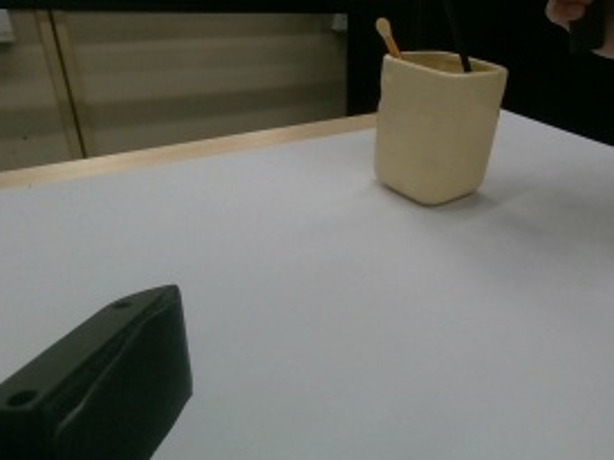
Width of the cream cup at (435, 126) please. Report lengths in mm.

I'd put it at 101 mm.

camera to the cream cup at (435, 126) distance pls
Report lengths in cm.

Looks like 37.5 cm.

